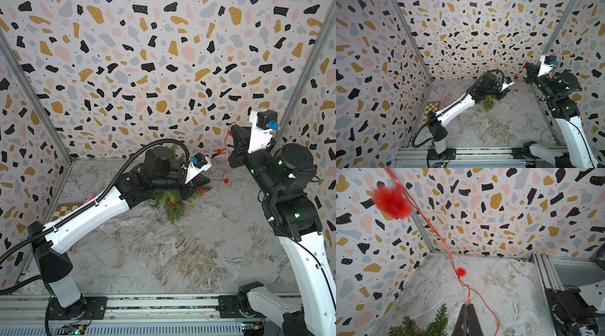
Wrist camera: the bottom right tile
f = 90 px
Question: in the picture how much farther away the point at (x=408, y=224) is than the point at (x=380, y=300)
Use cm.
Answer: 12.1 cm.

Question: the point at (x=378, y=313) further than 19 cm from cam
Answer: Yes.

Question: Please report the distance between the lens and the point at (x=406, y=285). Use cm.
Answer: 55.6 cm.

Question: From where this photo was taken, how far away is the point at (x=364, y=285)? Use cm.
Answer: 40.2 cm.

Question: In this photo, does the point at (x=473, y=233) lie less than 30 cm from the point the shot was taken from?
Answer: No.

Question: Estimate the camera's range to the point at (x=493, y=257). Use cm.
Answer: 67.5 cm.

